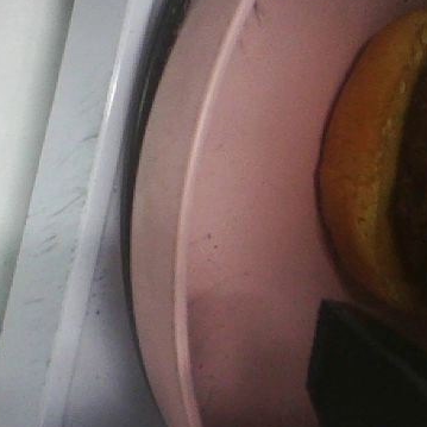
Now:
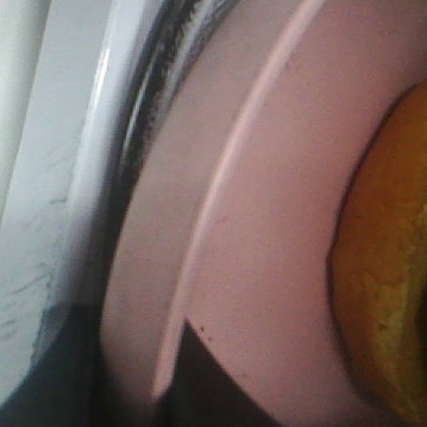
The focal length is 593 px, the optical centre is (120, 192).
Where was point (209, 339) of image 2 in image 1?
[215, 246]
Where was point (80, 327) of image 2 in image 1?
on the gripper
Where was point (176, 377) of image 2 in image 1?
on the gripper
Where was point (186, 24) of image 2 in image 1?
out of view
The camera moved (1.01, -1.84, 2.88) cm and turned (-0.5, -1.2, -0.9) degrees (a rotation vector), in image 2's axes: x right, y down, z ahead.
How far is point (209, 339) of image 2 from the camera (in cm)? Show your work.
Match in image 1: (215, 246)
Lens distortion: small
Corrected for the turn = (215, 246) rotated by (0.5, 1.2, 0.9) degrees = (227, 243)
Parallax in y = 243 - 339 = -96 px
Pixels from centre = 243 - 192 = 51 px
Depth = (focal length · move down - pixels from centre · move ahead) / parallax = (593 · (-1.84) - 51 · 2.88) / (-96) = (-1091.12 - 146.88) / (-96) = -1238 / (-96) = 12.9 cm
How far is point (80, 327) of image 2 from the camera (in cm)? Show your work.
Match in image 1: it moves with the camera, so can't triangulate
Estimated depth ≈ 10.3 cm
